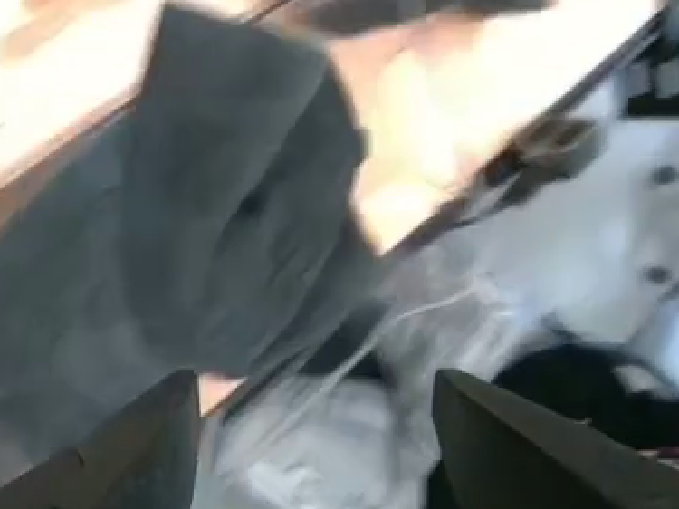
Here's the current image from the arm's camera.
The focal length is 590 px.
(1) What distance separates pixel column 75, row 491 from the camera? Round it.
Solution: 6 cm
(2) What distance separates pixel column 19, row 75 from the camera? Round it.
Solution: 26 cm
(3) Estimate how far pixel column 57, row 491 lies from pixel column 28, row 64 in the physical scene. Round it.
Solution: 26 cm
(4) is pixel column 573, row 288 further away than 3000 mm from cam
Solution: no
